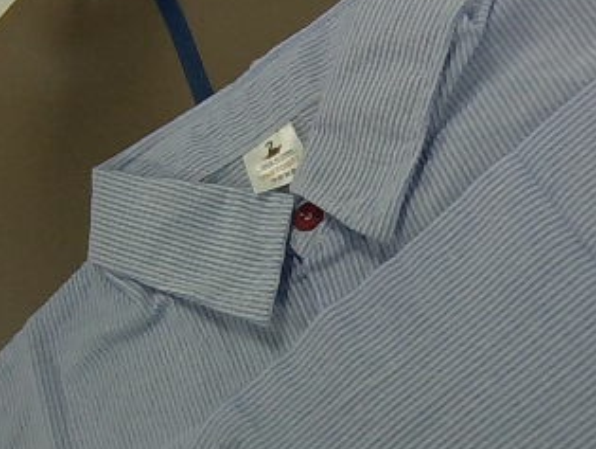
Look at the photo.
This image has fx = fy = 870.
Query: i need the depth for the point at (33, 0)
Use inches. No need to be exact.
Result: 19 inches
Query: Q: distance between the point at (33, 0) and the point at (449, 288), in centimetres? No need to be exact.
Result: 29 centimetres
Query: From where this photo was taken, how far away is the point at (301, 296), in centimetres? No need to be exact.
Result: 34 centimetres
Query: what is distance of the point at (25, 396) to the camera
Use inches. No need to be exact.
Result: 16 inches
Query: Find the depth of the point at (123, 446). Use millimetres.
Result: 358 millimetres
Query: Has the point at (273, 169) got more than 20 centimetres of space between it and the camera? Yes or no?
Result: yes
